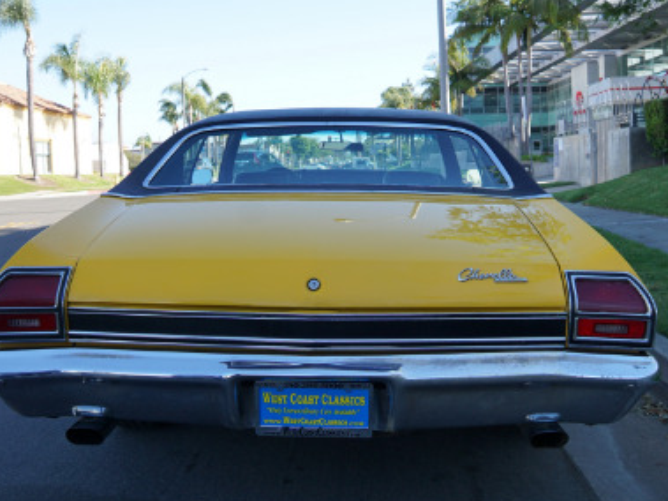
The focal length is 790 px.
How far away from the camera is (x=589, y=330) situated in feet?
8.79

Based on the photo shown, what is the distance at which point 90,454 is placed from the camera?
12.4 ft

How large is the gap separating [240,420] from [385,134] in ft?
6.05

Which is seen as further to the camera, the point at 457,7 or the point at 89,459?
the point at 457,7

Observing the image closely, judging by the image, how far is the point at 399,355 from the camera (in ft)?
8.69

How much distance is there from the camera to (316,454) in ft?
12.2

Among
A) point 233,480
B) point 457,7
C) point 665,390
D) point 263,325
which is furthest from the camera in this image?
point 457,7

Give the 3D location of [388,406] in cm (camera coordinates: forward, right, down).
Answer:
(262, 18, 52)

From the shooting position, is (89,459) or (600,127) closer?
(89,459)

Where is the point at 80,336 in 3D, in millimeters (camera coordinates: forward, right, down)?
(2755, -884, 298)

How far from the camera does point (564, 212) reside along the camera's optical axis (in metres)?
3.46

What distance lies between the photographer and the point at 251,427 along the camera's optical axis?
2.69m

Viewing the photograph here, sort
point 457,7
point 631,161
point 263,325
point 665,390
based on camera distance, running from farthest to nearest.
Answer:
point 457,7 > point 631,161 > point 665,390 > point 263,325

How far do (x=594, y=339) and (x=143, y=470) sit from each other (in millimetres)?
2084

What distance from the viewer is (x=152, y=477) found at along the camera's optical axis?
348 cm

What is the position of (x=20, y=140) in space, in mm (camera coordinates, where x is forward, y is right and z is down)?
(48194, -18920, -6623)

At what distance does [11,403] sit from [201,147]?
1.73 metres

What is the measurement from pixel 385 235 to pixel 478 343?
0.52 metres

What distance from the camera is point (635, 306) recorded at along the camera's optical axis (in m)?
2.69

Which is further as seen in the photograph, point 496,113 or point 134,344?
point 496,113

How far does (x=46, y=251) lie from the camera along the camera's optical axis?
2.97 metres

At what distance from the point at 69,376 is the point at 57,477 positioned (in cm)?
106

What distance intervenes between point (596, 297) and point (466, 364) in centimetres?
51
